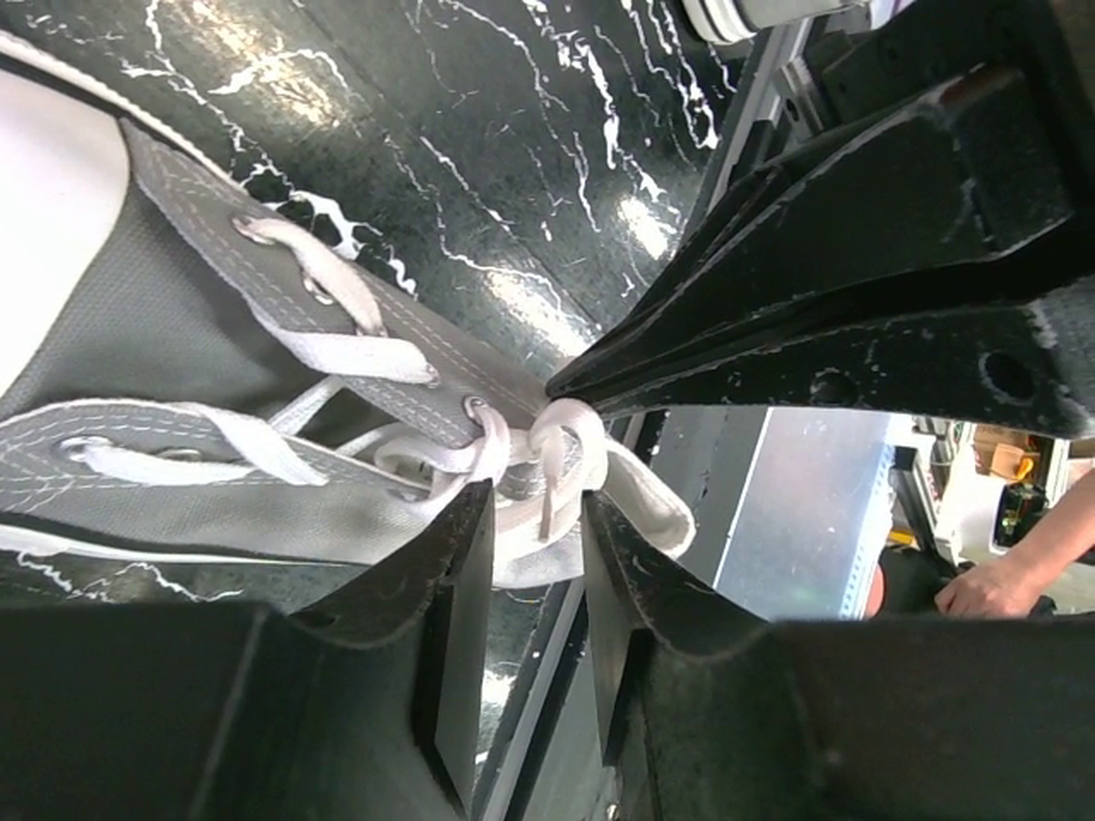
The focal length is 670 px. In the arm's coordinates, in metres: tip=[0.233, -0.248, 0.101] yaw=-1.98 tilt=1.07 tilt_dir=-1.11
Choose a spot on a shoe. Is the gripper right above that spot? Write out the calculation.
Shoe: at (223, 394)
Going straight down, the gripper lands at: (322, 451)
Error right in the image ≈ -0.048 m
Error up in the image ≈ 0.024 m
Image right, in the arm's axes = (cos(yaw), sin(yaw)) = (cos(-1.98), sin(-1.98)) = (-0.398, -0.917)
Image up, in the arm's axes = (-sin(yaw), cos(yaw)) = (0.917, -0.398)
Move = error right * image right + error up * image up = -0.048 * (-0.398, -0.917) + 0.024 * (0.917, -0.398) = (0.041, 0.034) m
Target = tip + move = (0.233, -0.248) + (0.041, 0.034) = (0.274, -0.214) m
Length of the move = sqrt(0.041^2 + 0.034^2) = 0.053 m
Lined up (within 0.02 m)? 0.053 >= 0.02, so no
